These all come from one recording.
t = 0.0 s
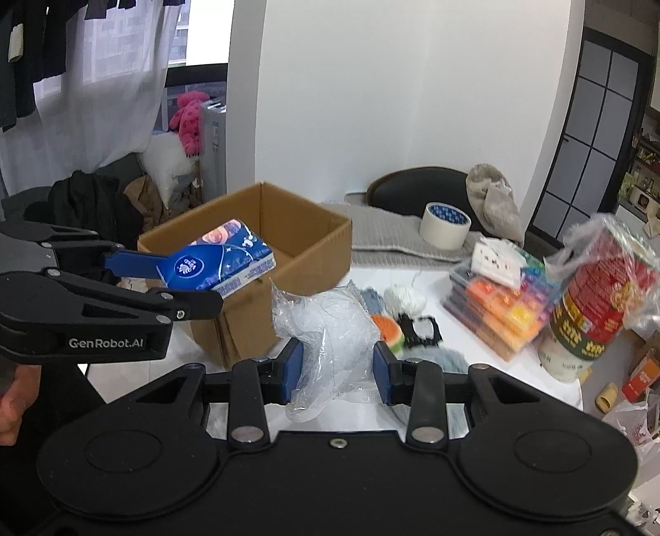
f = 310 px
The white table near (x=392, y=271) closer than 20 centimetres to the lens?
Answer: no
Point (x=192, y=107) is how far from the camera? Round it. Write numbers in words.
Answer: one hundred forty centimetres
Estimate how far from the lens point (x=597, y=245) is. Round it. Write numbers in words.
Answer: twenty-four centimetres
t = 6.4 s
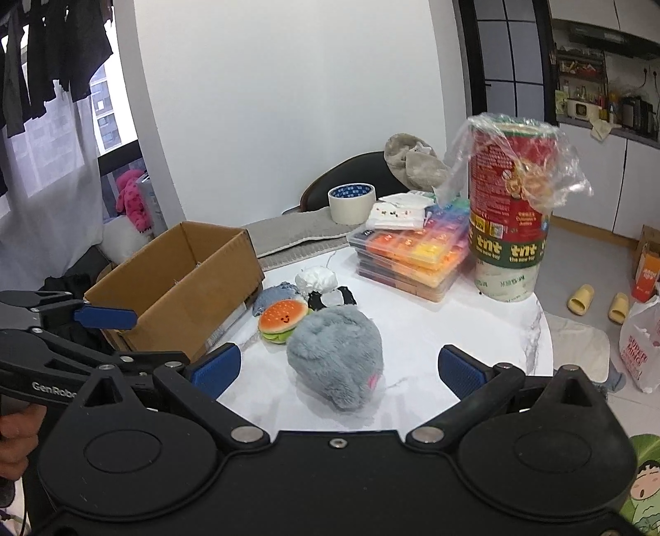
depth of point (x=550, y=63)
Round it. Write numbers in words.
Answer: one hundred forty-one centimetres
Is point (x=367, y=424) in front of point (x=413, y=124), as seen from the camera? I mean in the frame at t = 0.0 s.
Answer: yes
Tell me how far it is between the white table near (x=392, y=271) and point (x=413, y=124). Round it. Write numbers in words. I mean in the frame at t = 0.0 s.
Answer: seventy-eight centimetres
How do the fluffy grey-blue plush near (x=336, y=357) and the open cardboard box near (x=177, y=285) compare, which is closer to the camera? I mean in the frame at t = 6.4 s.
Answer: the fluffy grey-blue plush
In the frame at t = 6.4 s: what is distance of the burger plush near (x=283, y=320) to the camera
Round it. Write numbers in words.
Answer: thirty-two centimetres
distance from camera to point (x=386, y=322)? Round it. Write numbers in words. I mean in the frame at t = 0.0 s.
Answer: thirty-three centimetres
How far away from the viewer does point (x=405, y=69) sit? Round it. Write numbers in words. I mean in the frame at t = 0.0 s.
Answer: eighty-two centimetres
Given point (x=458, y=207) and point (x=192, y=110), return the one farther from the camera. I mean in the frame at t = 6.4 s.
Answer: point (x=192, y=110)
